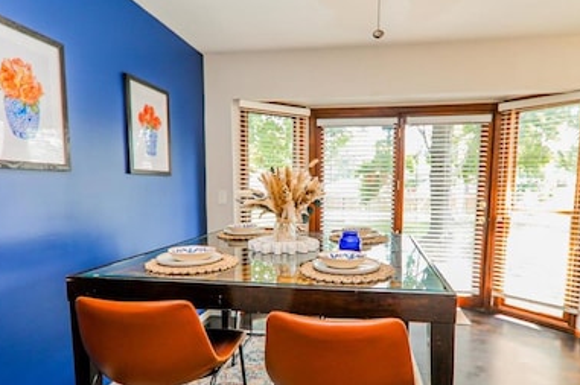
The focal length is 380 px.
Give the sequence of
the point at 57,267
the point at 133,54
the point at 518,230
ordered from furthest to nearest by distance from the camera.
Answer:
1. the point at 518,230
2. the point at 133,54
3. the point at 57,267

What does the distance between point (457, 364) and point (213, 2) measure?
3.02 meters

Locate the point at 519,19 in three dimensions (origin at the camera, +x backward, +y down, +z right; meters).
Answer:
(-2.68, -1.22, 1.64)

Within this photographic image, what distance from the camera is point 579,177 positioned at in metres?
2.98

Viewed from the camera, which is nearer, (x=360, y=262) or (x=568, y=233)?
(x=360, y=262)

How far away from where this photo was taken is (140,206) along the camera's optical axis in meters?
2.73

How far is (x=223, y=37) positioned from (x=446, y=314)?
2849 millimetres

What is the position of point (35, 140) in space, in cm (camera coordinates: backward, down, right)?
(-188, -22, -116)

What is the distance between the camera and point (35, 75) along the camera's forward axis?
1899 millimetres

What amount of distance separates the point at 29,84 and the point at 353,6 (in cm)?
192

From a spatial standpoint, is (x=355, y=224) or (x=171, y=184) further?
(x=355, y=224)

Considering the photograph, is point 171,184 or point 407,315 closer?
point 407,315

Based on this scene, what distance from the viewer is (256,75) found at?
11.7 feet

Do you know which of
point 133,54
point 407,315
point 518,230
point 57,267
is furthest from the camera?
point 518,230

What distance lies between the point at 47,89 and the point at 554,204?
3714 millimetres

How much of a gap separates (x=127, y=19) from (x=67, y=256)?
1.55 meters

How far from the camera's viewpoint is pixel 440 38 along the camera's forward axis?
311cm

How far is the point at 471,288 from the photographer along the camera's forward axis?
367 centimetres

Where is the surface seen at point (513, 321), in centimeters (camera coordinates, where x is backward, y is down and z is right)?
(-327, 121, 208)

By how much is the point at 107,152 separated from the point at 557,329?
3.82m

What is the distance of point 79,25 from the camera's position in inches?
87.6

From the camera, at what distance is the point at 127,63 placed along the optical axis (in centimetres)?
263

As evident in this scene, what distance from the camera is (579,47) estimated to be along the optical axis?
294cm
